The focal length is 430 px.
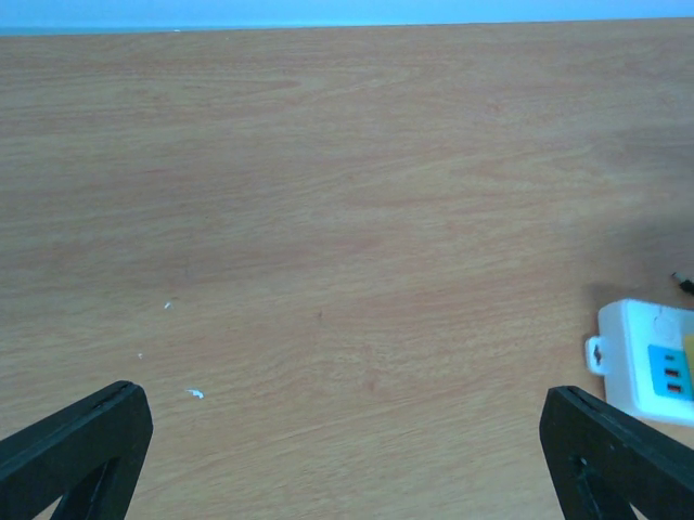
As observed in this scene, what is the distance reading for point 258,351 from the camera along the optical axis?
0.905 feet

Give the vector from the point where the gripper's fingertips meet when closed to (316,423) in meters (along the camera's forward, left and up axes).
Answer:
(0.170, 0.018, -0.070)

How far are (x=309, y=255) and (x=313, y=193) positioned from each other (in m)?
0.052

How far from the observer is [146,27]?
0.378 metres

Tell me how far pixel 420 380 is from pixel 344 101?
23.9 cm

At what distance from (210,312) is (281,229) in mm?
78

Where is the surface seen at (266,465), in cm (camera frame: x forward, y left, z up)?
(25.1, 4.6, -12.4)

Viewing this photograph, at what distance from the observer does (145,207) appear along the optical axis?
0.301 m

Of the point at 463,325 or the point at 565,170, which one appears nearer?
the point at 463,325

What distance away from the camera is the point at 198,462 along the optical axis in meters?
0.246

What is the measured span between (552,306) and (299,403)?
0.204 metres

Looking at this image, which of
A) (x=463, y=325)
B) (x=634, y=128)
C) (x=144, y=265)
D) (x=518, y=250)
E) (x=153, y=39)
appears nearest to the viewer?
(x=144, y=265)

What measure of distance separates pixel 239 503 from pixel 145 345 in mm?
110

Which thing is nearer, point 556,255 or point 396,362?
point 396,362

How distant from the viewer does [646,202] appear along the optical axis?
0.381 m

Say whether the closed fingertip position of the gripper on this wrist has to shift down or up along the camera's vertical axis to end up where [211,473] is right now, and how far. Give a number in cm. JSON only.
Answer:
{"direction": "down", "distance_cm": 9.3}

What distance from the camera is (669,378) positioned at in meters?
0.284

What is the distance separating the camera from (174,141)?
0.325 m

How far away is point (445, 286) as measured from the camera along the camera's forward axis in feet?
1.036

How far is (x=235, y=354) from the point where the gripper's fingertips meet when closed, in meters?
0.193

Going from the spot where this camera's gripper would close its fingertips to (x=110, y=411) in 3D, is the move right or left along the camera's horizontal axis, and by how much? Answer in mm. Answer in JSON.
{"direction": "left", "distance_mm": 45}

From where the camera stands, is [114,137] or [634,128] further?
[634,128]

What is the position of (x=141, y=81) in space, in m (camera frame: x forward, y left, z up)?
(0.341, 0.164, 0.142)

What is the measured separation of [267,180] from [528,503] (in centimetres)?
28.4

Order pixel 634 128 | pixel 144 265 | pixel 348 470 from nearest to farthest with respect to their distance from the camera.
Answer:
pixel 348 470 < pixel 144 265 < pixel 634 128

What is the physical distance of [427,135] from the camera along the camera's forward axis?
368 mm

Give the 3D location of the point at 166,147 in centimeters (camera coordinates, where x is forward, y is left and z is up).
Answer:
(32.2, 13.5, 8.3)
